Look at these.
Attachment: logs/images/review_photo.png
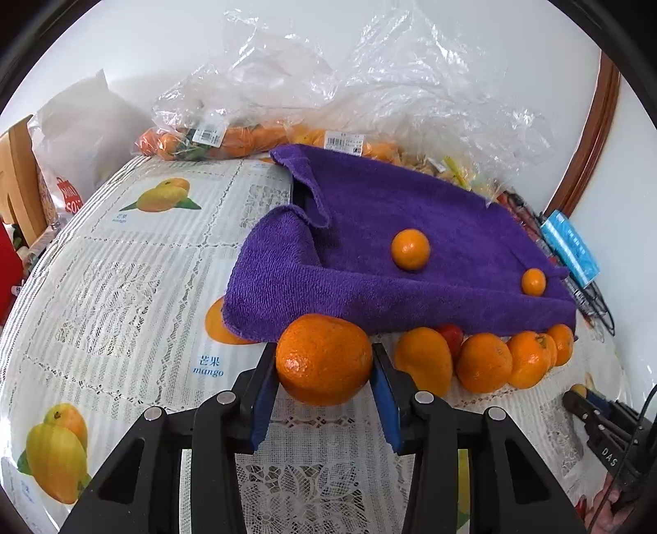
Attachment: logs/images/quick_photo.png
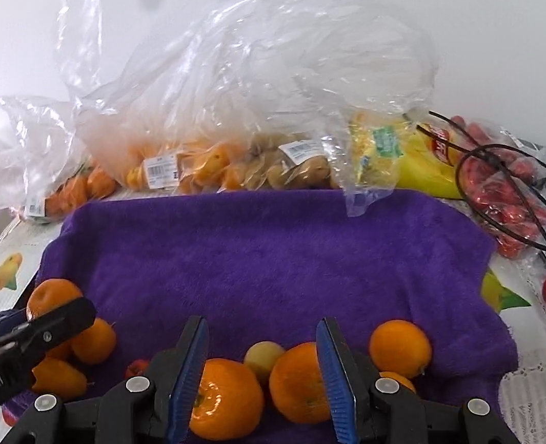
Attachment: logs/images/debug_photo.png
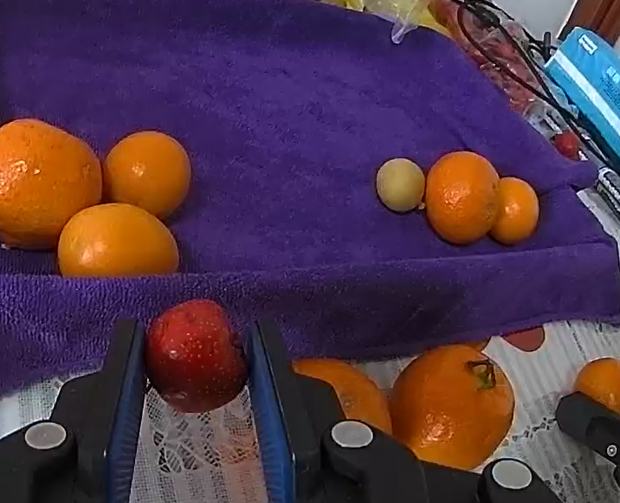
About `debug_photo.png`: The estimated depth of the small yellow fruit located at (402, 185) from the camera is 24.4 centimeters.
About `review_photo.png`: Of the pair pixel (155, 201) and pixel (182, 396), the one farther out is pixel (155, 201).
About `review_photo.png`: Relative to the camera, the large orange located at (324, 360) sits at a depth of 9.1 centimeters.
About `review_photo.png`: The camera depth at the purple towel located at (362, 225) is 22.7 centimeters.
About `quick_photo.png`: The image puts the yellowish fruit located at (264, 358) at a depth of 15.9 centimeters.
